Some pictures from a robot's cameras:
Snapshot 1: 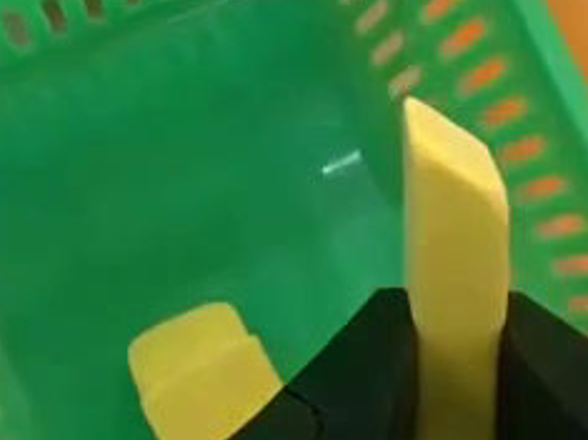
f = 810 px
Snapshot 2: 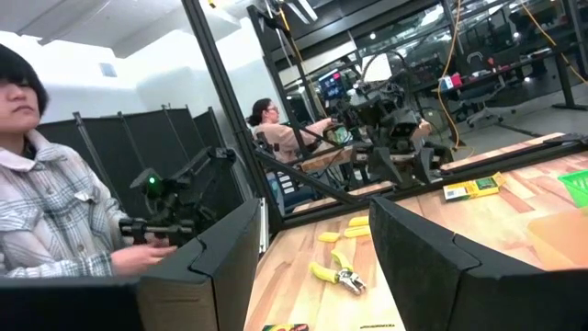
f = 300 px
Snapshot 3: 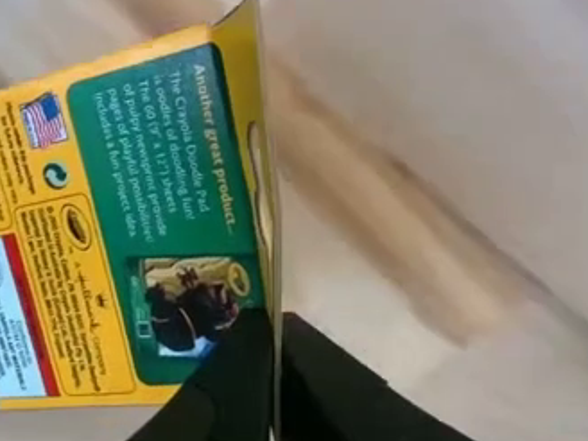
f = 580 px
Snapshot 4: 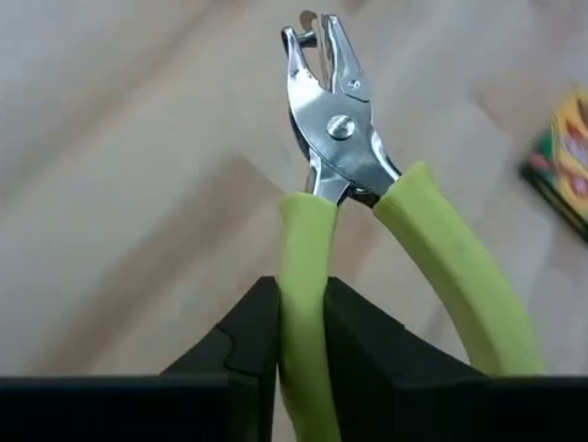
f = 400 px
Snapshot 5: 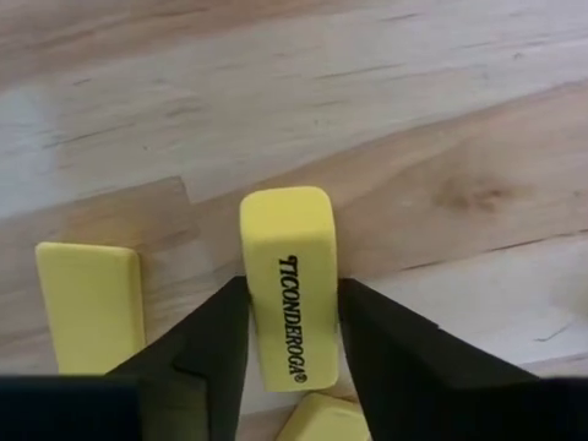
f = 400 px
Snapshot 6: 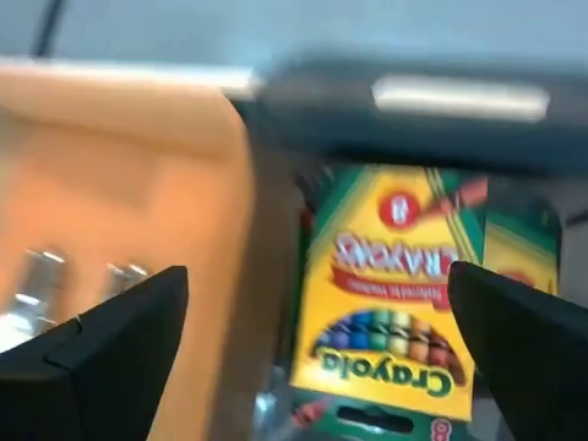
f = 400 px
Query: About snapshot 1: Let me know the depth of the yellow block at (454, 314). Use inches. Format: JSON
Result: {"estimate_in": 3.7}
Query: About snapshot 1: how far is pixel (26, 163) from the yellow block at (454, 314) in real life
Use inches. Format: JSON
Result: {"estimate_in": 3.9}
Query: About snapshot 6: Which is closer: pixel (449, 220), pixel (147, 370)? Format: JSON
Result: {"estimate": "pixel (147, 370)"}
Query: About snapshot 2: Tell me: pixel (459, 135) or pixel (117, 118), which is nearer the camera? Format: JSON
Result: {"estimate": "pixel (117, 118)"}
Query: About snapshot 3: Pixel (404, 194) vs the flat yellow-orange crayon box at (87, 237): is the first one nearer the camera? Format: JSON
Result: {"estimate": false}
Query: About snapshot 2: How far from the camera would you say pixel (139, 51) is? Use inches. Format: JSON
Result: {"estimate_in": 148.2}
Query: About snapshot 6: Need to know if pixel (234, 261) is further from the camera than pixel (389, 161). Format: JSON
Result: {"estimate": false}
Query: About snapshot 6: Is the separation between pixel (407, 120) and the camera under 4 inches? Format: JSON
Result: {"estimate": false}
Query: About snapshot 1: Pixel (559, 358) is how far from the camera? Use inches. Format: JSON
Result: {"estimate_in": 3.2}
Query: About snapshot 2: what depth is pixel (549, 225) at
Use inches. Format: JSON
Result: {"estimate_in": 13.4}
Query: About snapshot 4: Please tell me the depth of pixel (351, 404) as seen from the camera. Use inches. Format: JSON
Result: {"estimate_in": 3.0}
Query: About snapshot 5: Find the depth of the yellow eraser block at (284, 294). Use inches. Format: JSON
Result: {"estimate_in": 3.9}
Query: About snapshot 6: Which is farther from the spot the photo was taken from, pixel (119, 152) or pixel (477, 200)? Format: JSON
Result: {"estimate": "pixel (119, 152)"}
